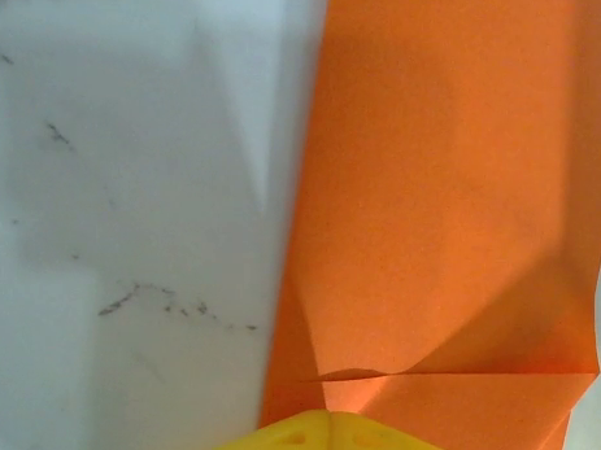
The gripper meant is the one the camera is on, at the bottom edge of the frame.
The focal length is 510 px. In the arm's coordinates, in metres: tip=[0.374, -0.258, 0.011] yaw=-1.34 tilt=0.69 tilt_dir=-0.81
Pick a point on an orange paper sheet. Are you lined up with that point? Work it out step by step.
Orange paper sheet: at (477, 95)
Where the gripper would land, going straight down: (329, 440)
Error right in the picture: about 0.033 m
Error up in the picture: about 0.065 m
Picture right, in the arm's axes = (cos(yaw), sin(yaw)) = (cos(-1.34), sin(-1.34)) = (0.229, -0.973)
Picture up, in the arm's axes = (-sin(yaw), cos(yaw)) = (0.973, 0.229)
Move = error right * picture right + error up * picture up = 0.033 * (0.229, -0.973) + 0.065 * (0.973, 0.229) = (0.071, -0.017) m
New position = tip + move = (0.374, -0.258) + (0.071, -0.017) = (0.445, -0.275) m
Length of the move = sqrt(0.071^2 + (-0.017)^2) = 0.073 m
Lined up (within 0.02 m)? 0.073 >= 0.02, so no
